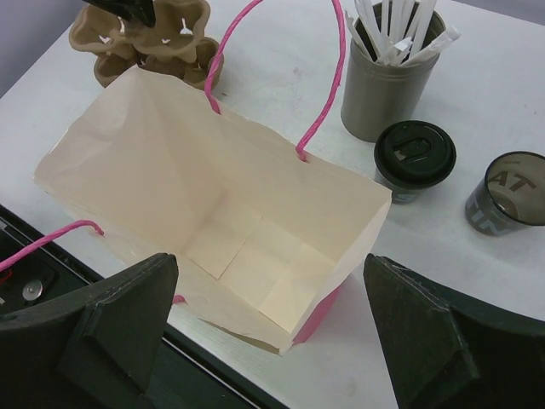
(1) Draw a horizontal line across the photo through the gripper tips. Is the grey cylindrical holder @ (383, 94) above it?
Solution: Yes.
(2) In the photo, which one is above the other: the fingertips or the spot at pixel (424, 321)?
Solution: The fingertips.
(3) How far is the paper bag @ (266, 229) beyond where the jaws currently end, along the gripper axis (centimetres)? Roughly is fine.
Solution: 20 centimetres.
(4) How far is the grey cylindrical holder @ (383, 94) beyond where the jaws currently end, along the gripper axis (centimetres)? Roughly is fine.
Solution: 28 centimetres.
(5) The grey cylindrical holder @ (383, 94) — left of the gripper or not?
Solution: No.
